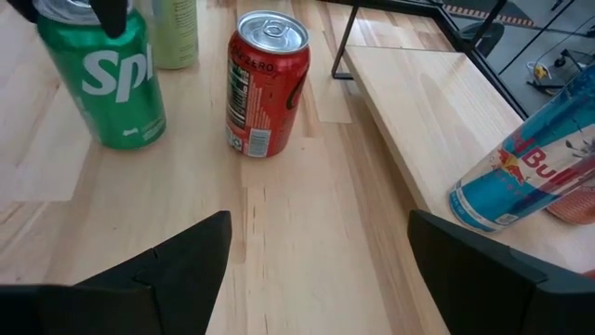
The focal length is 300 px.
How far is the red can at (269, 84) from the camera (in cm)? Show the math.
True size ≈ 6.0 cm
Endpoints: (227, 83), (303, 85)
Apparent size = √((303 − 227)² + (85 − 83)²) = 76 px
Depth = focal length × true size ÷ apparent size = 300 × 6.0 ÷ 76 = 23.7 cm
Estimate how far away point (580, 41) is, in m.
2.77
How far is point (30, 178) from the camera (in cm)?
24.6
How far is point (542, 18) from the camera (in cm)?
296.9
